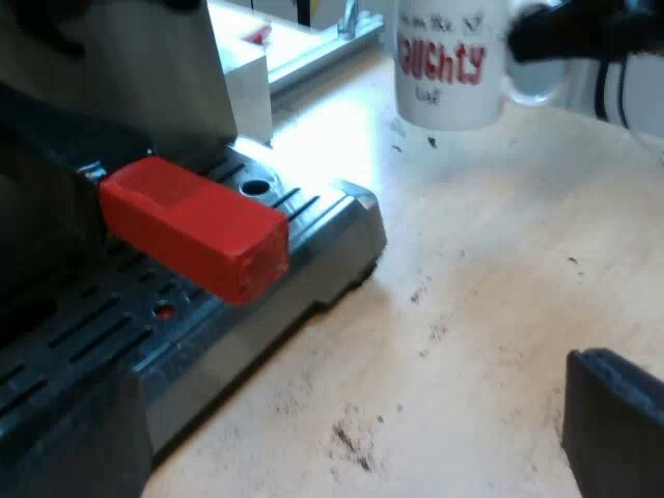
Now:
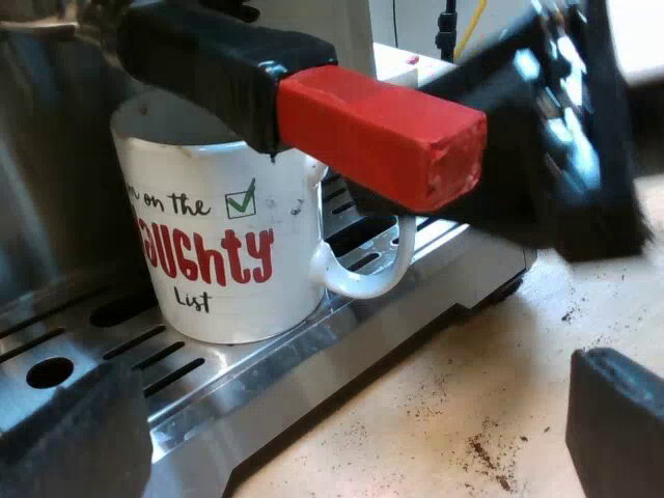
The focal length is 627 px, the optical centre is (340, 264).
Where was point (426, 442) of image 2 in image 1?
[295, 436]
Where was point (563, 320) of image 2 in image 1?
[412, 300]
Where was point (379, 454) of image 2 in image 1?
[252, 454]
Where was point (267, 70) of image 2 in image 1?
[86, 175]
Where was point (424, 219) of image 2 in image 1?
hidden
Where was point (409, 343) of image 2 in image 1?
[275, 341]
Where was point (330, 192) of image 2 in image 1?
hidden
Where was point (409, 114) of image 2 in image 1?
[219, 220]
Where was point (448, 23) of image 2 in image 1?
out of view
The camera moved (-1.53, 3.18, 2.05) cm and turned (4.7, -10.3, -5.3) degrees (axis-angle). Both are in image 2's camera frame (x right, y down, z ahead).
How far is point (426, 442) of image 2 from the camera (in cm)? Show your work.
Match in image 1: (295, 436)
Lens distortion: small
Without the rotation = (295, 436) rotated by (-4.7, 10.3, 5.3) degrees = (390, 493)
Parallax in y = 493 - 442 = 51 px
Pixels from centre = 493 - 264 = 229 px
Depth = (focal length * move down - pixels from centre * move ahead) / parallax = (627 * 3.18 - 229 * 2.05) / 51 = (1993.86 - 469.45) / 51 = 1524.41 / 51 = 29.9 cm
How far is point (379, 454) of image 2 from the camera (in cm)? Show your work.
Match in image 1: (252, 454)
Lens distortion: small
Without the rotation = (252, 454) rotated by (-4.7, 10.3, 5.3) degrees = (344, 505)
Parallax in y = 505 - 454 = 51 px
Pixels from centre = 505 - 264 = 241 px
Depth = (focal length * move down - pixels from centre * move ahead) / parallax = (627 * 3.18 - 241 * 2.05) / 51 = (1993.86 - 494.05) / 51 = 1499.81 / 51 = 29.4 cm
